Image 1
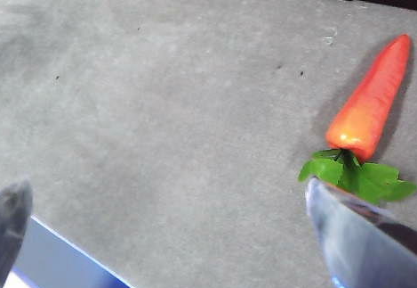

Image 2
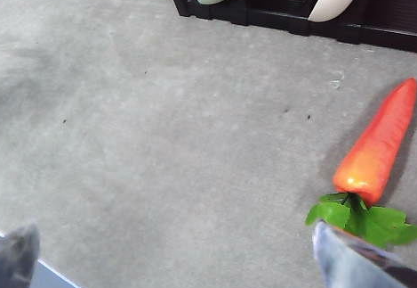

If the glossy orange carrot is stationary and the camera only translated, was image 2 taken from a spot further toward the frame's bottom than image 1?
No.

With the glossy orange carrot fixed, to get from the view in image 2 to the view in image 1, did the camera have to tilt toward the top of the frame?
No.

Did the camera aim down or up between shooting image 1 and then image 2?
Up.

